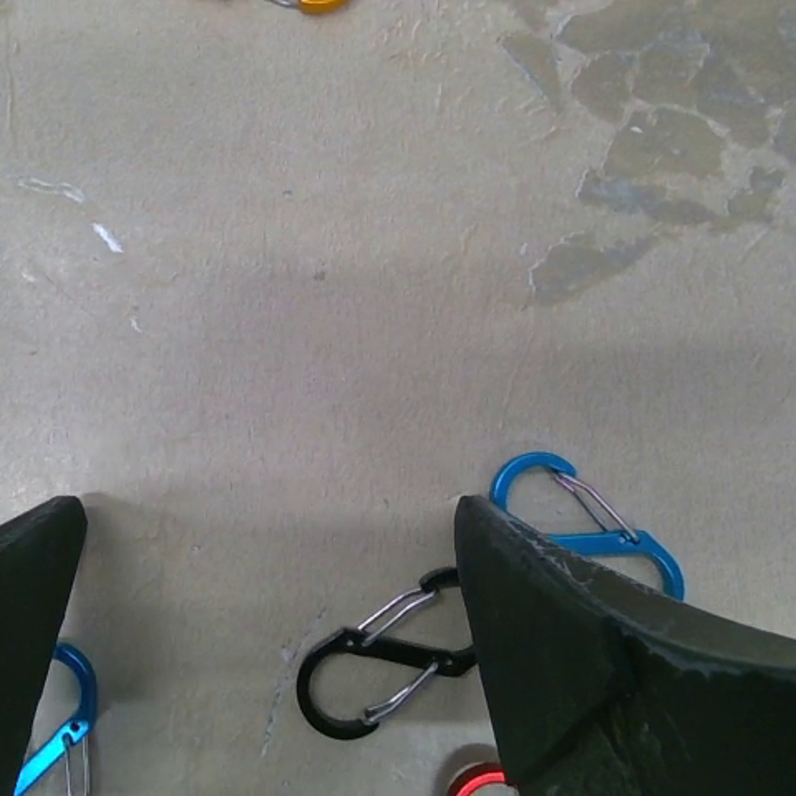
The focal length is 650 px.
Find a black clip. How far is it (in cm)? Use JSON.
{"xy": [359, 642], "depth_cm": 15.0}
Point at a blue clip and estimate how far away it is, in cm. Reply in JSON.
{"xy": [611, 543], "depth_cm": 15.1}
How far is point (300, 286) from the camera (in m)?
0.16
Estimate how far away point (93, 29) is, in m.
0.16
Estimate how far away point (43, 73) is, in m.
0.16
